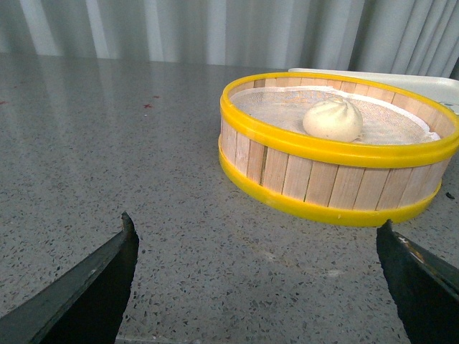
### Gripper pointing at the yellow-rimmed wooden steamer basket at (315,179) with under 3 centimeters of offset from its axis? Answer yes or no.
no

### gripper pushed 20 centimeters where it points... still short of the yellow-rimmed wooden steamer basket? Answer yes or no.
no

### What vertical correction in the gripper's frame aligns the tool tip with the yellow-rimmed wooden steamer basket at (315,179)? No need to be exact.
down: 4 centimeters

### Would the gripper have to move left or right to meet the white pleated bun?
right

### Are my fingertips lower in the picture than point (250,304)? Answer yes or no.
no

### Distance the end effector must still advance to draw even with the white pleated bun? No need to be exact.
approx. 18 centimeters

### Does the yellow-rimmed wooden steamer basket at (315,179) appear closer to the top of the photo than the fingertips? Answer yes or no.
yes

